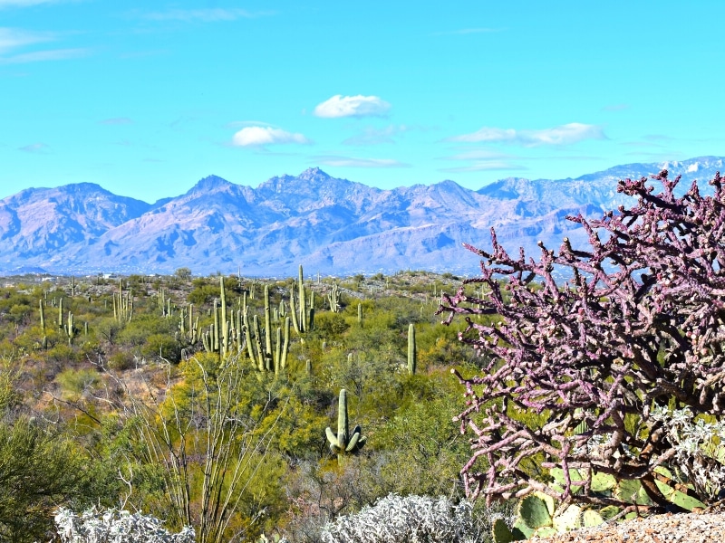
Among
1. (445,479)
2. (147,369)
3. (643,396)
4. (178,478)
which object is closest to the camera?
(643,396)

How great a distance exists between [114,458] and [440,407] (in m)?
7.31

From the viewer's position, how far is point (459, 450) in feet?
52.6

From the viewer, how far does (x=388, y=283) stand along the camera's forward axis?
7444 cm

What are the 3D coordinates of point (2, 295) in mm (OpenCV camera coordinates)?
(-25166, 1678, 56656)

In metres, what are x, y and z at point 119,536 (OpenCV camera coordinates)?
(-1.63, 1.78, 5.43)

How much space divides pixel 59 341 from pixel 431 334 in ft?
64.0

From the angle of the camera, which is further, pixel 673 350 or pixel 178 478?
pixel 178 478

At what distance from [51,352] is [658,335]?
37.9 metres

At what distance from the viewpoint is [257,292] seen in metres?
57.2

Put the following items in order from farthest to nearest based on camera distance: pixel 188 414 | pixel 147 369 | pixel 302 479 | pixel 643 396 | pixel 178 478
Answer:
pixel 147 369 → pixel 188 414 → pixel 302 479 → pixel 178 478 → pixel 643 396

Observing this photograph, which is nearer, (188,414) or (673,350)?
(673,350)

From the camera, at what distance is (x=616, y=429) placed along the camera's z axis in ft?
13.4

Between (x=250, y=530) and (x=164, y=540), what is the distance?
31.8 feet

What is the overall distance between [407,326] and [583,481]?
3743cm

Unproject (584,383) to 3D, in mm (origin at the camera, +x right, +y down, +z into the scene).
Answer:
(1050, 530, 3842)

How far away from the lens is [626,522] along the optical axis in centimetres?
430

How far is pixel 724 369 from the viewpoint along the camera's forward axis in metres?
4.04

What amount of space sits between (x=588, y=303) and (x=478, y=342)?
619 millimetres

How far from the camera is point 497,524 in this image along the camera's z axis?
492 centimetres

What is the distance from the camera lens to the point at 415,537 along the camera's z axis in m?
6.21

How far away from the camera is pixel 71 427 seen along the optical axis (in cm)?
2255

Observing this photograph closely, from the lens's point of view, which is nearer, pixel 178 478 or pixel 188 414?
pixel 178 478
